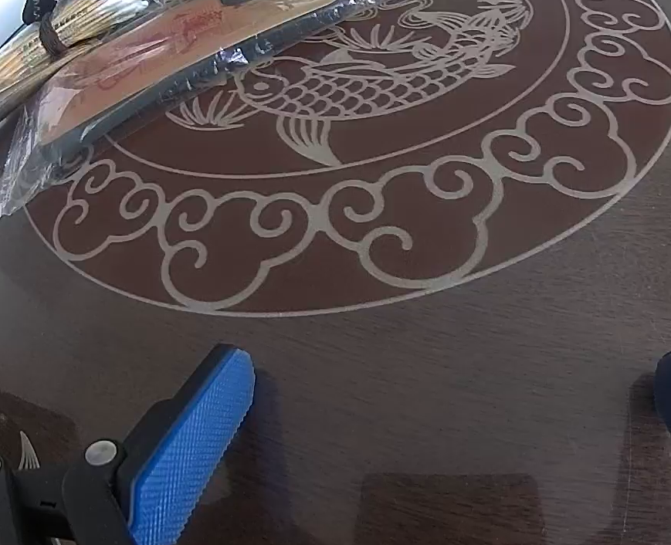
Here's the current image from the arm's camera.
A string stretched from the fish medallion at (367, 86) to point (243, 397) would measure 13 cm.
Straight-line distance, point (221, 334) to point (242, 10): 16 cm.
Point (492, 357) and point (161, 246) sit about 11 cm from each other.
